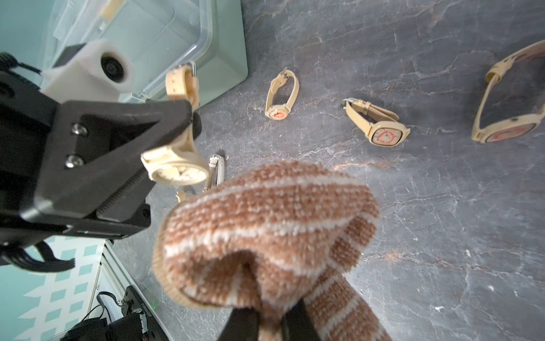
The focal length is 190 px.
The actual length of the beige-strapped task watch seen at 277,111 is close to three inches.
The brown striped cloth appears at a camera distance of two inches.
